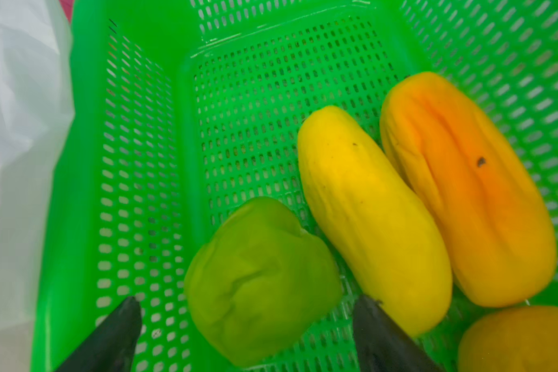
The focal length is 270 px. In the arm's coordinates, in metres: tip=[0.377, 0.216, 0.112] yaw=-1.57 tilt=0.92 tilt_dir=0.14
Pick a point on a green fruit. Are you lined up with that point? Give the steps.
Green fruit: at (259, 281)
Where the gripper would land if lowered vertically: (252, 305)
Error right in the picture ≈ 0.004 m
Error up in the picture ≈ 0.009 m
Picture right, in the arm's axes = (cos(yaw), sin(yaw)) = (cos(-1.57), sin(-1.57)) = (0.001, -1.000)
Picture up, in the arm's axes = (-sin(yaw), cos(yaw)) = (1.000, 0.001)
Move = error right × picture right + error up × picture up = 0.004 × (0.001, -1.000) + 0.009 × (1.000, 0.001) = (0.009, -0.004) m
Goal = tip + move = (0.377, 0.216) + (0.009, -0.004) = (0.386, 0.212) m
Length of the move = √(0.009² + (-0.004)²) = 0.010 m
Lined up (within 0.02 m)? 0.010 < 0.02, so yes
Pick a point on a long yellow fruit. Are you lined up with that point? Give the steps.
Long yellow fruit: at (373, 213)
Where the gripper would land if lowered vertically: (252, 305)
Error right in the picture ≈ 0.062 m
Error up in the picture ≈ 0.039 m
Picture right, in the arm's axes = (cos(yaw), sin(yaw)) = (cos(-1.57), sin(-1.57)) = (0.001, -1.000)
Picture up, in the arm's axes = (-sin(yaw), cos(yaw)) = (1.000, 0.001)
Move = error right × picture right + error up × picture up = 0.062 × (0.001, -1.000) + 0.039 × (1.000, 0.001) = (0.039, -0.062) m
Goal = tip + move = (0.377, 0.216) + (0.039, -0.062) = (0.416, 0.154) m
Length of the move = √(0.039² + (-0.062)²) = 0.073 m
Lined up (within 0.02 m)? 0.073 ≥ 0.02, so no
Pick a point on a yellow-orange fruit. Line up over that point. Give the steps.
Yellow-orange fruit: at (542, 356)
Where the gripper would land if lowered vertically: (252, 305)
Error right in the picture ≈ 0.118 m
Error up in the picture ≈ -0.020 m
Picture right, in the arm's axes = (cos(yaw), sin(yaw)) = (cos(-1.57), sin(-1.57)) = (0.001, -1.000)
Picture up, in the arm's axes = (-sin(yaw), cos(yaw)) = (1.000, 0.001)
Move = error right × picture right + error up × picture up = 0.118 × (0.001, -1.000) + (-0.020) × (1.000, 0.001) = (-0.020, -0.118) m
Goal = tip + move = (0.377, 0.216) + (-0.020, -0.118) = (0.357, 0.098) m
Length of the move = √((-0.020)² + (-0.118)²) = 0.120 m
Lined up to begin with (within 0.02 m)? 0.120 ≥ 0.02, so no
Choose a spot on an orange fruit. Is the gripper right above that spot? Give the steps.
Orange fruit: at (466, 188)
Where the gripper would land if lowered vertically: (252, 305)
Error right in the picture ≈ 0.108 m
Error up in the picture ≈ 0.049 m
Picture right, in the arm's axes = (cos(yaw), sin(yaw)) = (cos(-1.57), sin(-1.57)) = (0.001, -1.000)
Picture up, in the arm's axes = (-sin(yaw), cos(yaw)) = (1.000, 0.001)
Move = error right × picture right + error up × picture up = 0.108 × (0.001, -1.000) + 0.049 × (1.000, 0.001) = (0.049, -0.108) m
Goal = tip + move = (0.377, 0.216) + (0.049, -0.108) = (0.426, 0.108) m
Length of the move = √(0.049² + (-0.108)²) = 0.119 m
Lined up (within 0.02 m)? 0.119 ≥ 0.02, so no
